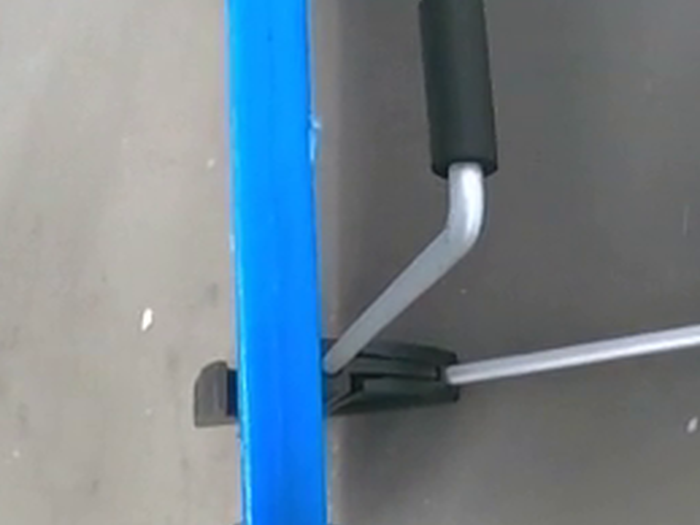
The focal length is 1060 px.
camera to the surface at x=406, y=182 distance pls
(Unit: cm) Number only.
29.2
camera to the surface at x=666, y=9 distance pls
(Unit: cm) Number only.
26.4
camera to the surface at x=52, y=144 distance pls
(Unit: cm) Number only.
36.4
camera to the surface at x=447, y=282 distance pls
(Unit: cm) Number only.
28.0
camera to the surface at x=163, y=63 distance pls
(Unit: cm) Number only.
34.5
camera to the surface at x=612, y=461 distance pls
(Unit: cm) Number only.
24.9
